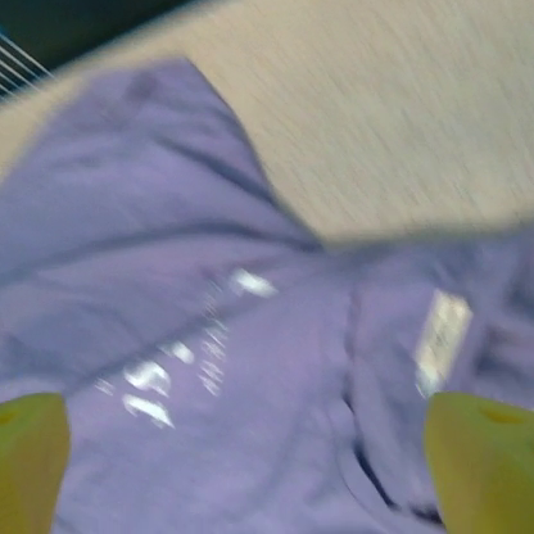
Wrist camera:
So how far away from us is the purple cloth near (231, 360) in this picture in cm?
35.4 centimeters.
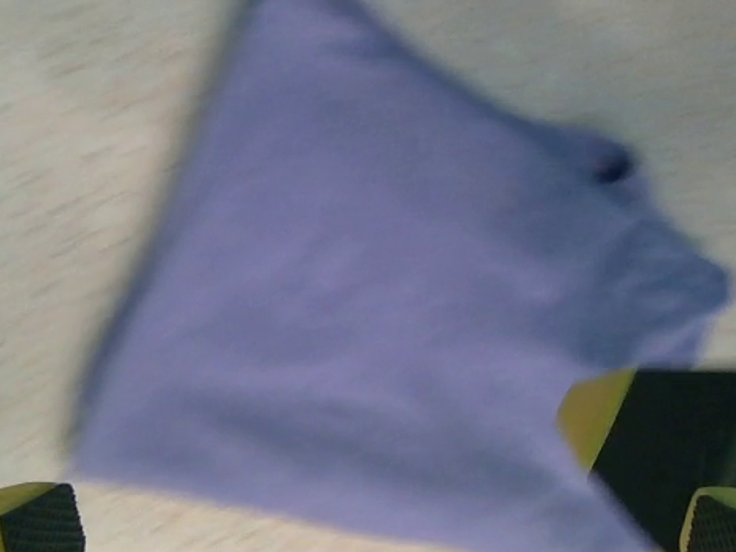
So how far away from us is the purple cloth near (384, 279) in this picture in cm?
29.1 centimeters.
